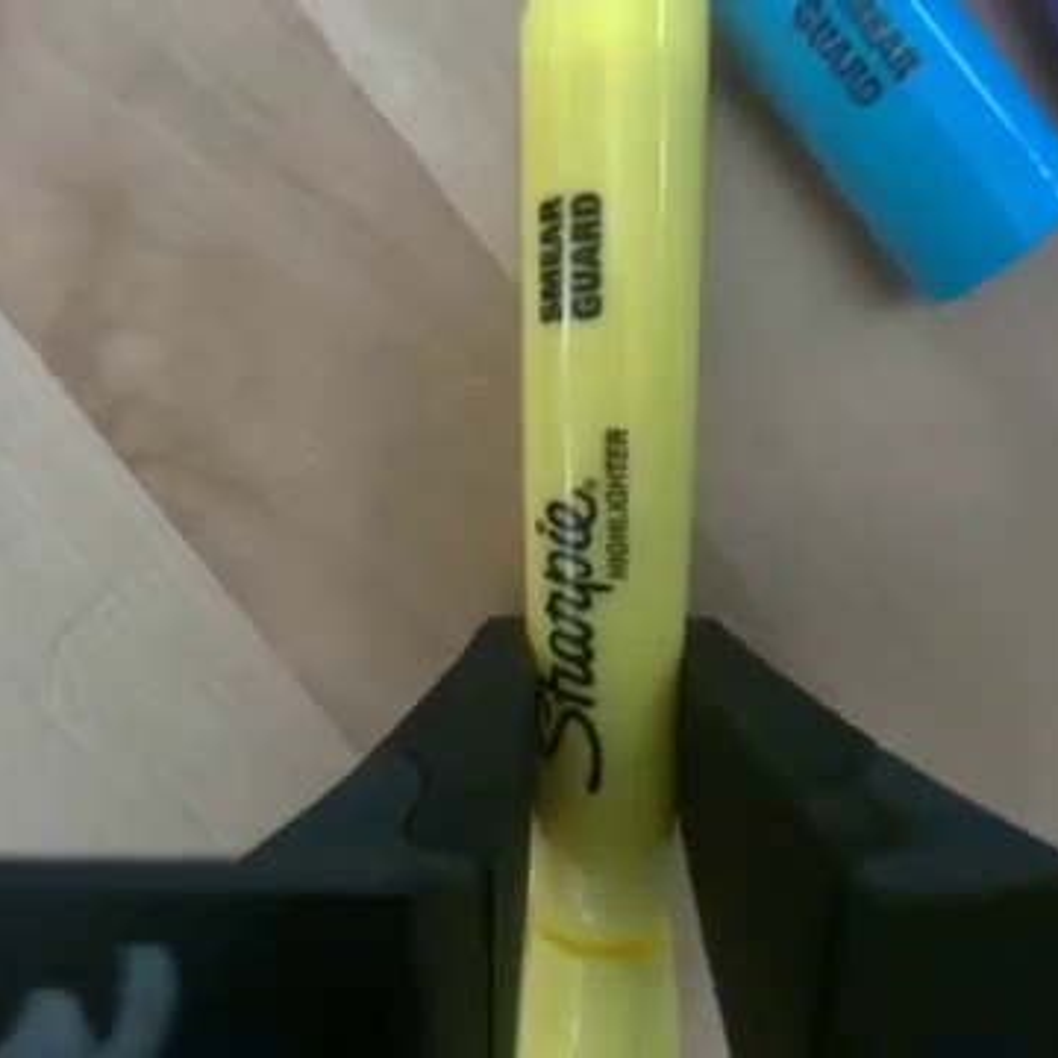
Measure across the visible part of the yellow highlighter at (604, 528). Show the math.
Real size ≈ 1.5 cm
Opposite edges: (528, 528), (690, 529)
Size in the image = √((690 - 528)² + (529 - 528)²) = 162 px
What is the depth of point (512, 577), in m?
0.10
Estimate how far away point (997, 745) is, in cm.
9.8
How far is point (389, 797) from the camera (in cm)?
6.7
